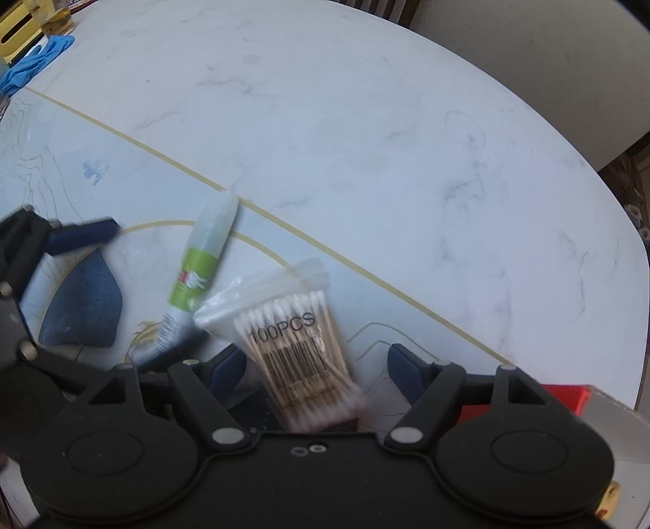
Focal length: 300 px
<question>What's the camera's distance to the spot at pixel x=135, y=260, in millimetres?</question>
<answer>180 mm</answer>
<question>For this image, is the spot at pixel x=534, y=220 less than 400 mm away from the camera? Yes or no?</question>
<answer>Yes</answer>
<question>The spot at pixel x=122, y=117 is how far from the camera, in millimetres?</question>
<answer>208 mm</answer>
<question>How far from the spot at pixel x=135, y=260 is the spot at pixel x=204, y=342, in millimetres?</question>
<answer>82 mm</answer>
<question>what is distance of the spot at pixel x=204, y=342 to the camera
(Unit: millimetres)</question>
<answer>157 mm</answer>
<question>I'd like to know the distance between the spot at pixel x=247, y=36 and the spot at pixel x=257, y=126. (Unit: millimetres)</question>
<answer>149 mm</answer>
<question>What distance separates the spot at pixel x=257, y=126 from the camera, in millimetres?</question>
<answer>212 mm</answer>
